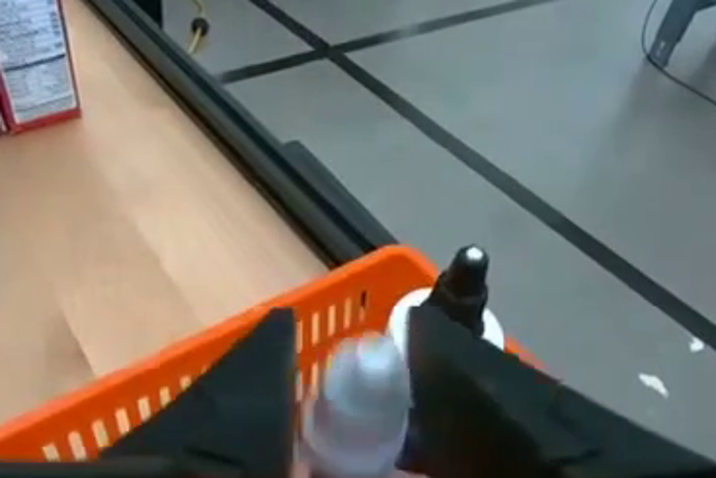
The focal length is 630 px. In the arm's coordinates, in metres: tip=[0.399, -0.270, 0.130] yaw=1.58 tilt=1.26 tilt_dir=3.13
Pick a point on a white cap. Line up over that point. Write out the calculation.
White cap: pixel (356, 416)
Going straight down, the gripper lands: below the picture
Offset right in the picture ≈ 0.000 m
Offset up in the picture ≈ -0.016 m (measured in the arm's xy plane; from this camera angle, the point appears above the landing spot)
Picture right, in the arm's axes = (cos(yaw), sin(yaw)) = (cos(1.58), sin(1.58)) = (-0.009, 1.000)
Picture up, in the arm's axes = (-sin(yaw), cos(yaw)) = (-1.000, -0.009)
Move = offset right · picture right + offset up · picture up = 0.000 · (-0.009, 1.000) + (-0.016) · (-1.000, -0.009) = (0.016, 0.000) m
Goal = tip + move = (0.399, -0.270) + (0.016, 0.000) = (0.415, -0.270) m
Length of the move = √(0.016² + 0.000²) = 0.016 m
Lined up already (within 0.02 m)? 0.016 < 0.02, so yes
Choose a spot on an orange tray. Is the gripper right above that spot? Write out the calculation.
Orange tray: pixel (75, 426)
Going straight down, the gripper lands: below the picture
Offset right in the picture ≈ -0.065 m
Offset up in the picture ≈ 0.027 m
Picture right, in the arm's axes = (cos(yaw), sin(yaw)) = (cos(1.58), sin(1.58)) = (-0.009, 1.000)
Picture up, in the arm's axes = (-sin(yaw), cos(yaw)) = (-1.000, -0.009)
Move = offset right · picture right + offset up · picture up = -0.065 · (-0.009, 1.000) + 0.027 · (-1.000, -0.009) = (-0.026, -0.065) m
Goal = tip + move = (0.399, -0.270) + (-0.026, -0.065) = (0.373, -0.335) m
Length of the move = √((-0.026)² + (-0.065)²) = 0.070 m
Lined up (within 0.02 m)? 0.070 ≥ 0.02, so no
